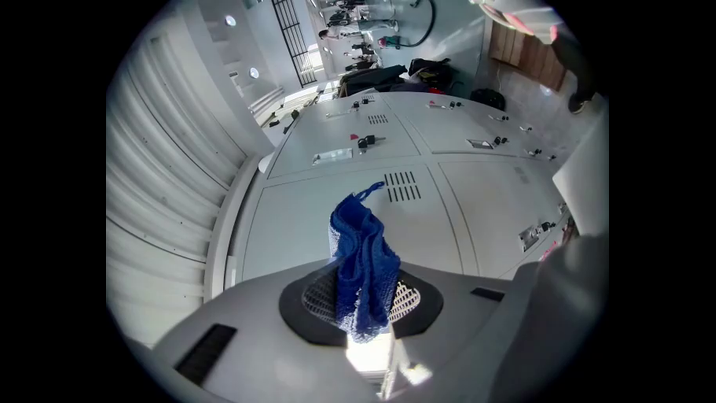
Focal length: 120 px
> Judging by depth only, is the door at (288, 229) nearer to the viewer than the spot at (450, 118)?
Yes
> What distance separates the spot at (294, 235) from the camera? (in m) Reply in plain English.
I'd say 0.200 m.
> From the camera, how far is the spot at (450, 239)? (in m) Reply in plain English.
That's 0.156 m.
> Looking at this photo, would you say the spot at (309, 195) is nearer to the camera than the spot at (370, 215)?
No
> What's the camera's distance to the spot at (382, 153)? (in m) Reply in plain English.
The depth is 0.272 m.
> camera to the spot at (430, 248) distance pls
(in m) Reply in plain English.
Around 0.156 m.
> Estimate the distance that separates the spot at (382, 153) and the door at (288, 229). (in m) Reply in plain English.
Straight line: 0.266 m.
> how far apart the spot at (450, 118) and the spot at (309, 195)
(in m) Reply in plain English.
About 0.570 m apart.
